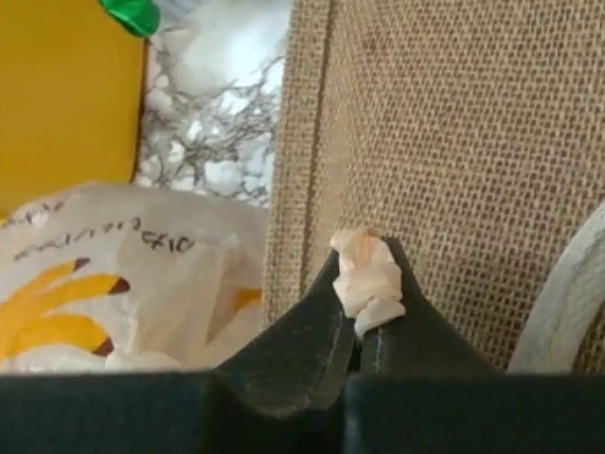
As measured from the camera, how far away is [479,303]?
148 mm

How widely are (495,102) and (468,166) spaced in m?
0.016

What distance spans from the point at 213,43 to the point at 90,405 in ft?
1.532

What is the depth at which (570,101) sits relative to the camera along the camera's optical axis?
0.142 m

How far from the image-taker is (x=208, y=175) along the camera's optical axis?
468mm

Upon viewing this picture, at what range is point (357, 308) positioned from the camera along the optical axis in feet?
0.348

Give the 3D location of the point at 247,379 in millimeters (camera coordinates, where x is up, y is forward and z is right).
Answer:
(-17, 82, -6)

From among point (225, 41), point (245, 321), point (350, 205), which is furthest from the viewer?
point (225, 41)

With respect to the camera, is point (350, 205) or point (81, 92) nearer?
point (350, 205)

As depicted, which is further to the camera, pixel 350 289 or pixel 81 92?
pixel 81 92

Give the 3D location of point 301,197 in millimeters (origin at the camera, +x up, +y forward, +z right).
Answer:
(10, 231, 0)

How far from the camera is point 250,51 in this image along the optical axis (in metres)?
0.451

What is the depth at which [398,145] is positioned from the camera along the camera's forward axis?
182mm

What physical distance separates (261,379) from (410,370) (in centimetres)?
1.7

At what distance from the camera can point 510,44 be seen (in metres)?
0.158

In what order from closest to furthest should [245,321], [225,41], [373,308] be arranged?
1. [373,308]
2. [245,321]
3. [225,41]

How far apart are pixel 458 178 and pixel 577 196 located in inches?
1.27

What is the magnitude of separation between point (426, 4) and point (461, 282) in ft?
0.268

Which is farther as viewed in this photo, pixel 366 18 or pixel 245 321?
pixel 245 321

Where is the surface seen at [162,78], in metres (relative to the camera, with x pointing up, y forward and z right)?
(0.110, 0.520, -0.102)

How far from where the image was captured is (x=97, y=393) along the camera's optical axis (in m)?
0.037

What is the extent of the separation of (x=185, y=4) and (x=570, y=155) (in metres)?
0.306

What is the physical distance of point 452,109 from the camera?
169mm
